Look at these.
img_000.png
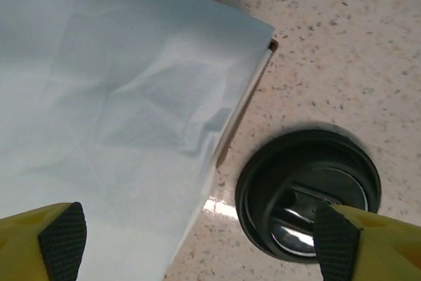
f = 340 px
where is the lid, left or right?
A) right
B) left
A
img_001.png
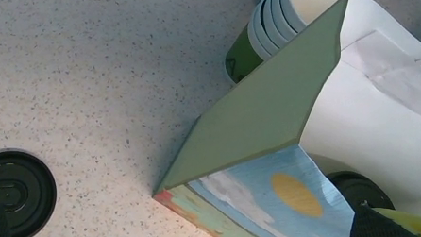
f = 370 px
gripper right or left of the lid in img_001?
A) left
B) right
B
